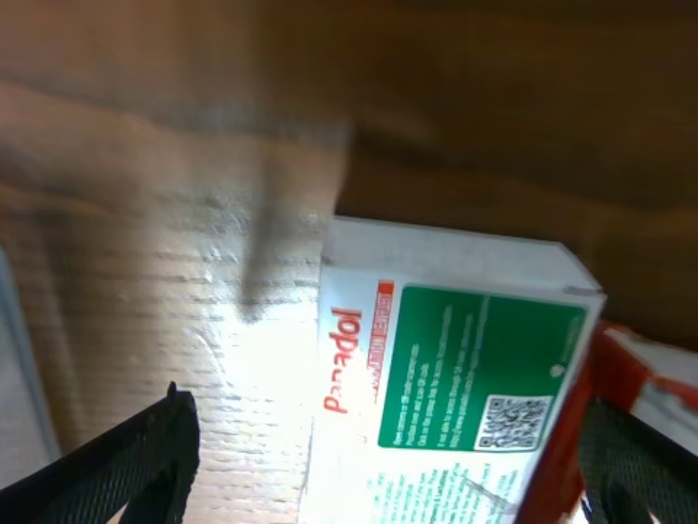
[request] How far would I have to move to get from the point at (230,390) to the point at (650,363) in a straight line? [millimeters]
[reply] That's roughly 100 millimeters.
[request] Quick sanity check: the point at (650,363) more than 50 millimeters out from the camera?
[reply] Yes
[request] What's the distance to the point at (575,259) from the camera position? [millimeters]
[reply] The depth is 99 millimeters.
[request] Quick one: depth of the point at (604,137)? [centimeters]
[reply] That's 9.3 centimeters.
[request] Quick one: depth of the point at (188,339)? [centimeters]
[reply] About 12.0 centimeters from the camera.
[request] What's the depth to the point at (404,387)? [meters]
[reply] Roughly 0.087 meters.
